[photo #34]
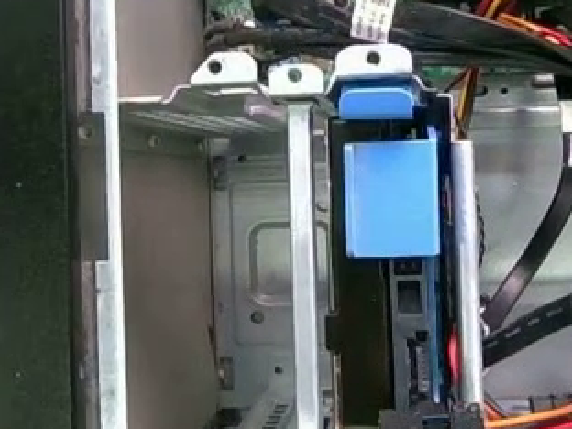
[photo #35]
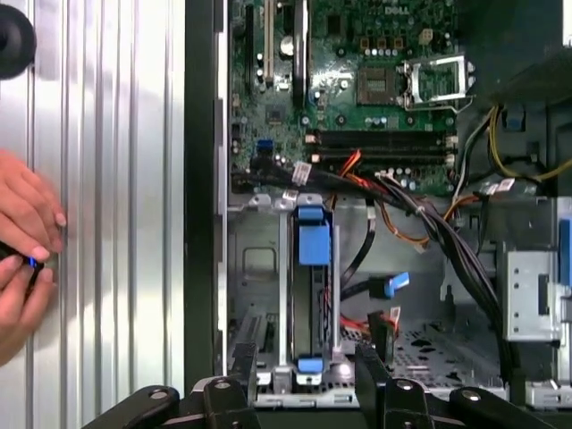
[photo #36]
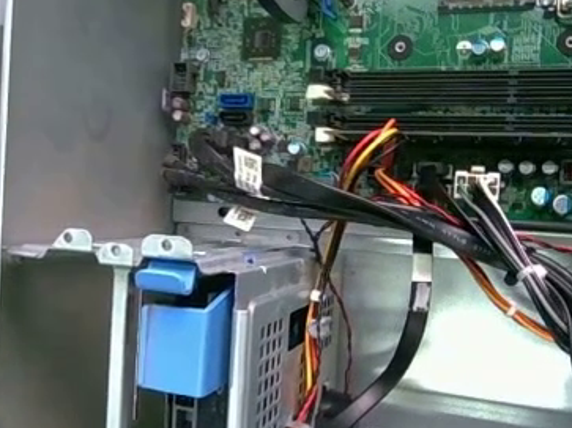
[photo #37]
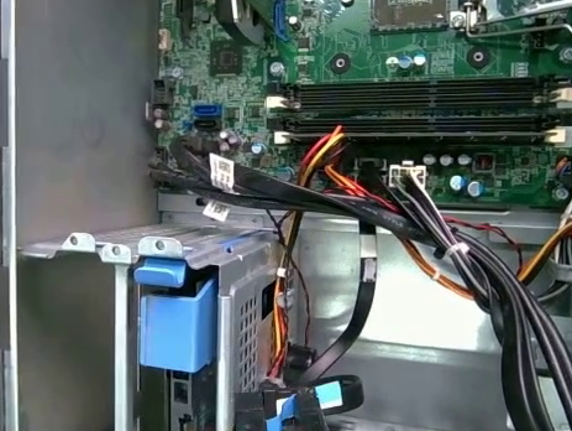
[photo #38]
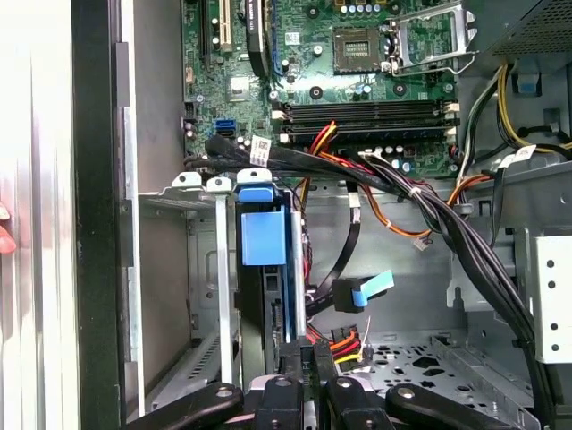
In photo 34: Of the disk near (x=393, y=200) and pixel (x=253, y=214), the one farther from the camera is pixel (x=253, y=214).
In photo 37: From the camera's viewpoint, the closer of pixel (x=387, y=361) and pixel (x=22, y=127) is pixel (x=22, y=127).
